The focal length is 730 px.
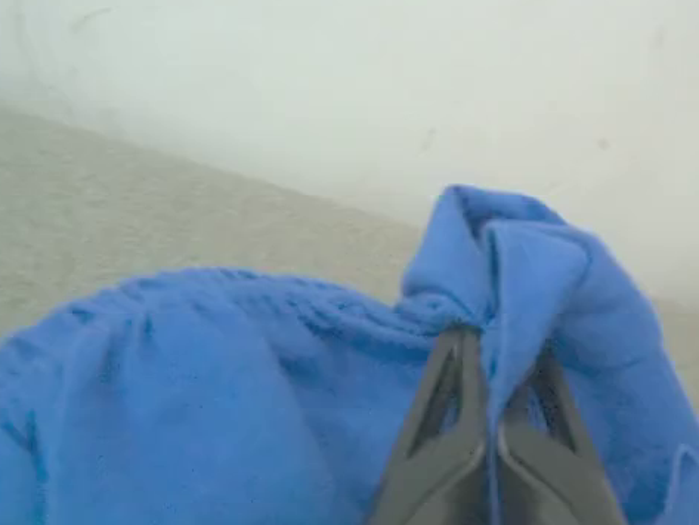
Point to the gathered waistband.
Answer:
[241,290]

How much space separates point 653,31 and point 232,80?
28.0 centimetres

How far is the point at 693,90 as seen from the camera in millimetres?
480

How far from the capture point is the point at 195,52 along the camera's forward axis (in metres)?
0.489

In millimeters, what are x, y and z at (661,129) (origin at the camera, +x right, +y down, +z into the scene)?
(225, -97, 503)

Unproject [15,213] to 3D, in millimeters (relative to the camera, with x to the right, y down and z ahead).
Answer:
(-132, -20, 328)

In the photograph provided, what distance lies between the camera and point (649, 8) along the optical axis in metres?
0.443

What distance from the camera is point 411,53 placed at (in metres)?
0.478

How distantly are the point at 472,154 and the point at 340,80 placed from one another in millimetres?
107

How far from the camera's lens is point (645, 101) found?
48.9 cm

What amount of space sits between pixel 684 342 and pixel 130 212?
31.8cm

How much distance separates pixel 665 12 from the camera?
44.5cm

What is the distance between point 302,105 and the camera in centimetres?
51.0

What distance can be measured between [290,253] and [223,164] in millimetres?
201

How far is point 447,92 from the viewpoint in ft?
1.626
